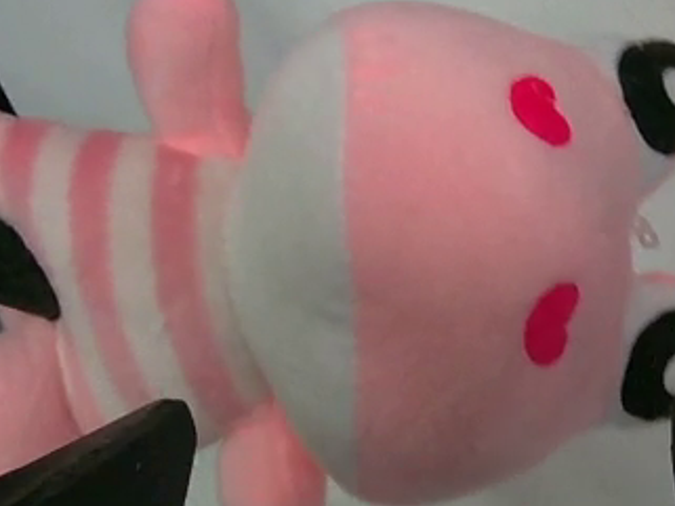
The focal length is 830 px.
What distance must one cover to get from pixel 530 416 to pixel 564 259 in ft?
0.114

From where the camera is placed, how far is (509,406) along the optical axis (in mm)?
166

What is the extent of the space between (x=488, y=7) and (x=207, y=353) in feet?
0.972

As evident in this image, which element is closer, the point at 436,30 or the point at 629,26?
the point at 436,30

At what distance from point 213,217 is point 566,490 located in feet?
0.781

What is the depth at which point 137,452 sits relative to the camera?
128 mm

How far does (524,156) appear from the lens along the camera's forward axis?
0.519 feet

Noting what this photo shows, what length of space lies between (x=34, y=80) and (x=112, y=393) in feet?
1.182

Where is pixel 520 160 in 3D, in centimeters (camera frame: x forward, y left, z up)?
(15.8, -3.5, 1.8)

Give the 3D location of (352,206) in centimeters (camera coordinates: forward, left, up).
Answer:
(15.7, -0.3, 0.8)

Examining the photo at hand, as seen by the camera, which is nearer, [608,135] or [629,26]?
[608,135]

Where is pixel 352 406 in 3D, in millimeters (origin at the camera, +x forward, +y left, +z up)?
(168, -3, -31)

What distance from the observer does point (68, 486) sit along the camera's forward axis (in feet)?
0.349

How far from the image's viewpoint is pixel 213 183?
0.183 metres

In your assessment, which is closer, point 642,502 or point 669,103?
point 669,103

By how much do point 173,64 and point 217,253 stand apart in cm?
4.1

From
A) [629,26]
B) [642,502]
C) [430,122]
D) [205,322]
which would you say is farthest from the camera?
[629,26]

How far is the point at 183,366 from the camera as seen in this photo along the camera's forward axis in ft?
0.601

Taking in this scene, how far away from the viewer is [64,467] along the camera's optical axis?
0.367 ft

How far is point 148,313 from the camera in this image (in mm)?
182

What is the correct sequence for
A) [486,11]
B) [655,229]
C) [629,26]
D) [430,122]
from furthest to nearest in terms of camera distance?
[486,11] → [629,26] → [655,229] → [430,122]

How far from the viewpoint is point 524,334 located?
161 millimetres

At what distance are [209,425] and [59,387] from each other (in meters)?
0.035
